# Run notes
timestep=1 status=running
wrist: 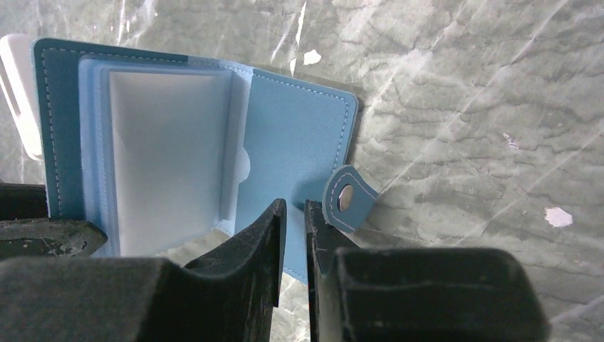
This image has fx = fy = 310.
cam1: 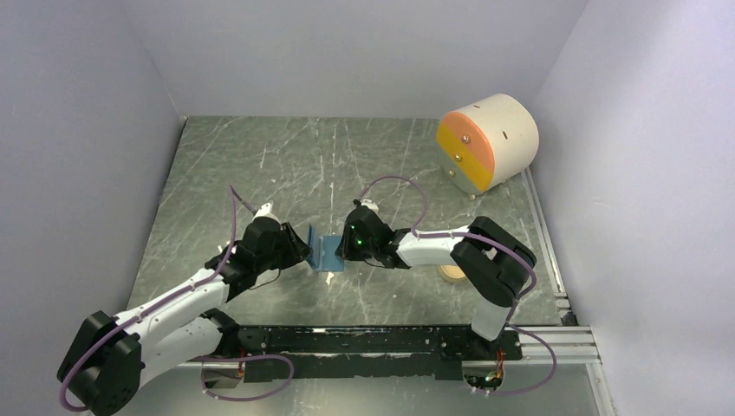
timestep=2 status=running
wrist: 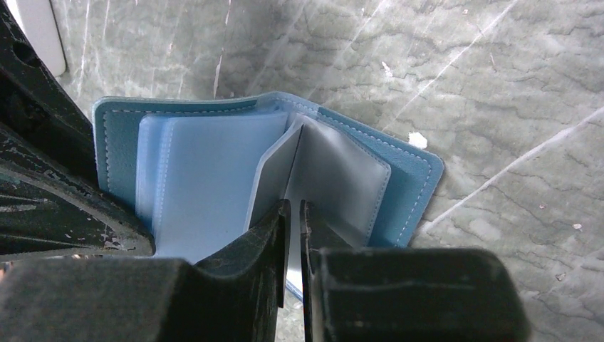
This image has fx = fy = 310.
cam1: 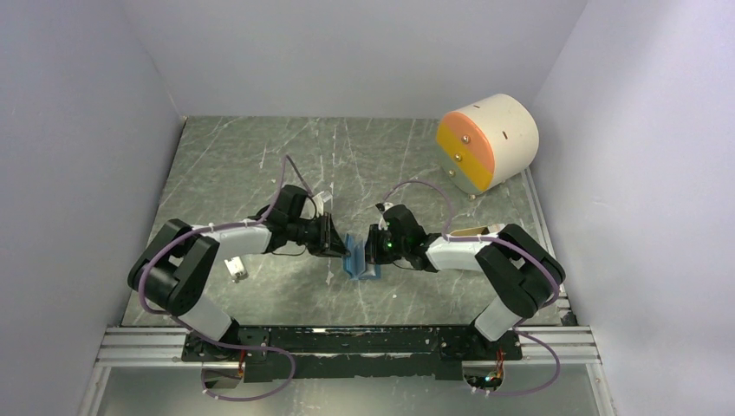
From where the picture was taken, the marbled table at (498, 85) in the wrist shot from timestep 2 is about 9.9 cm away.
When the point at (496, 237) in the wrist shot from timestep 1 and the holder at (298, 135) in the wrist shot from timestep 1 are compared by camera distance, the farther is the holder at (298, 135) in the wrist shot from timestep 1.
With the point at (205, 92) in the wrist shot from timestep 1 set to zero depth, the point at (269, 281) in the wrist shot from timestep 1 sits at -5.9 cm.
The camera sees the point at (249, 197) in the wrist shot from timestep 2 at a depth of 13.2 cm.
